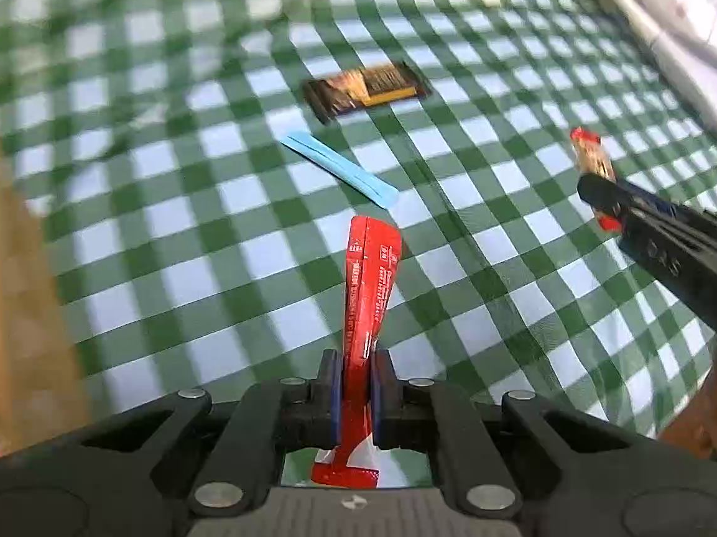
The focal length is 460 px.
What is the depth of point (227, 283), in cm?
32.0
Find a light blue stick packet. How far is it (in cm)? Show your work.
Location: (337, 169)
Edges: (288, 133), (395, 202)
Apparent size = √((395 − 288)² + (202 − 133)²) = 127 px
Real size ≈ 11.1 cm
Distance from the camera = focal length × real size / apparent size = 460 × 11.1 / 127 = 40.2 cm
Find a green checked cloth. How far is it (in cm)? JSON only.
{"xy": [185, 237], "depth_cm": 33.1}
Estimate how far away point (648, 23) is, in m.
0.574
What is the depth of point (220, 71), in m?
0.410
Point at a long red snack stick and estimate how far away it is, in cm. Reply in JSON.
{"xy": [368, 287], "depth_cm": 16.0}
